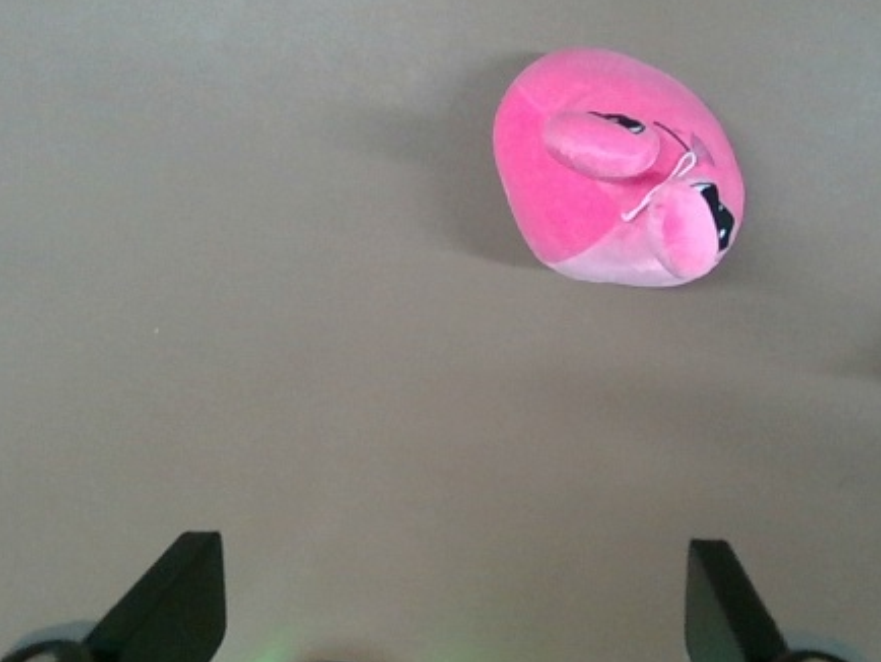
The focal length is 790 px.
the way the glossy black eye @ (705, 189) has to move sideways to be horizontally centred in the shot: left.
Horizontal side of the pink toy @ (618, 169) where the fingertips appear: left
